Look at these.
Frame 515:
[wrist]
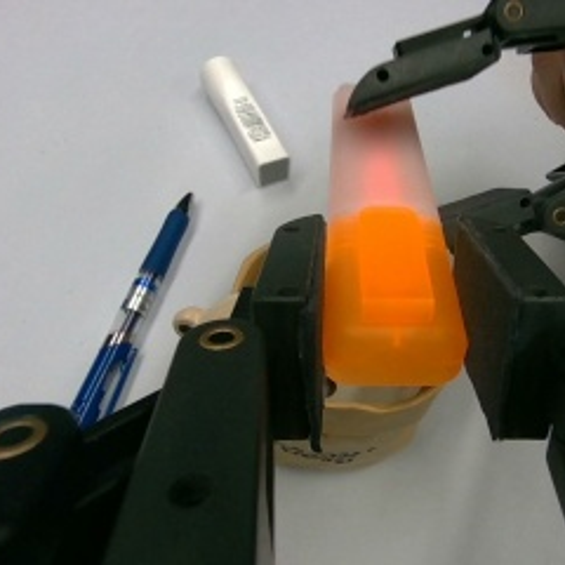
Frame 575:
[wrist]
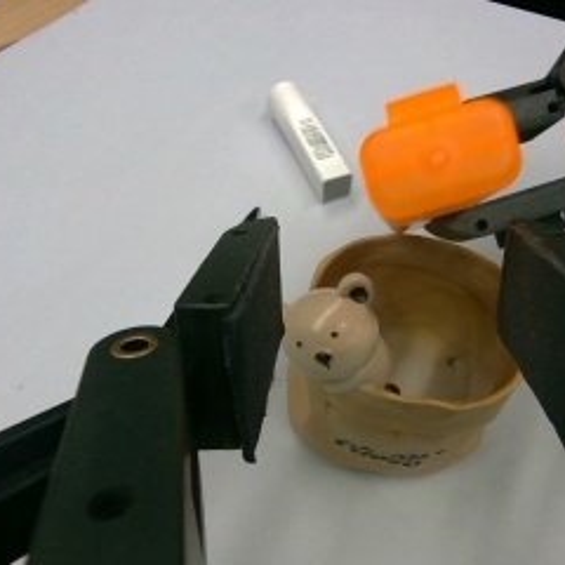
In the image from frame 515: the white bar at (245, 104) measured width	0.022 m
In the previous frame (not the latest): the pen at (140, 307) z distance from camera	0.234 m
